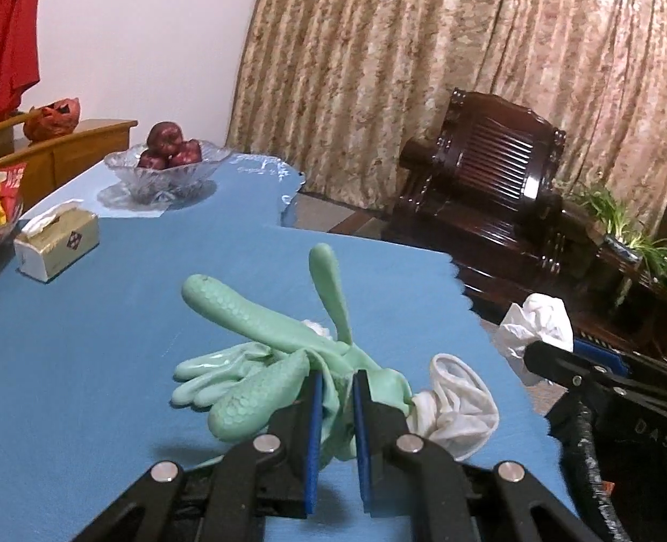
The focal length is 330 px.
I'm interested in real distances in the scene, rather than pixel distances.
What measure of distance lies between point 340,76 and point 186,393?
2241 mm

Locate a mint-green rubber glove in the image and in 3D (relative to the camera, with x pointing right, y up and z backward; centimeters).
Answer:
[280,335], at (-2.3, -2.7, -13.8)

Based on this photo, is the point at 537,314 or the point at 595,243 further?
the point at 595,243

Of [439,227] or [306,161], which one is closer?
[439,227]

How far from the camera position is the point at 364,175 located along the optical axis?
2.208m

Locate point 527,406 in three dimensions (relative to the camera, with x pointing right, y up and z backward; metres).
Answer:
(0.217, -0.146, -0.299)

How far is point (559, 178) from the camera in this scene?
160.8cm

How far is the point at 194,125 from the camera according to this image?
6.566 feet

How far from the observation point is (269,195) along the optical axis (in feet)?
2.304

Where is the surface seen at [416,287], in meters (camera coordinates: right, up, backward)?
(0.118, -0.023, -0.464)

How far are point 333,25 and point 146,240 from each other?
2.153m

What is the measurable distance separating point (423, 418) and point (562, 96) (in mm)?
2192

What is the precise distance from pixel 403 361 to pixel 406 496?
0.927 ft

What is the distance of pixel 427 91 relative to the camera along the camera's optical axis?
1788 mm

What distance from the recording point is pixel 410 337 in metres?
0.370

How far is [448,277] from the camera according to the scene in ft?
1.649

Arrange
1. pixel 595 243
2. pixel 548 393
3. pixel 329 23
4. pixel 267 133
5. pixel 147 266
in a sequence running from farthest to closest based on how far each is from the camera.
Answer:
pixel 267 133 → pixel 329 23 → pixel 595 243 → pixel 548 393 → pixel 147 266

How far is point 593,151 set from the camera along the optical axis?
1.424 m
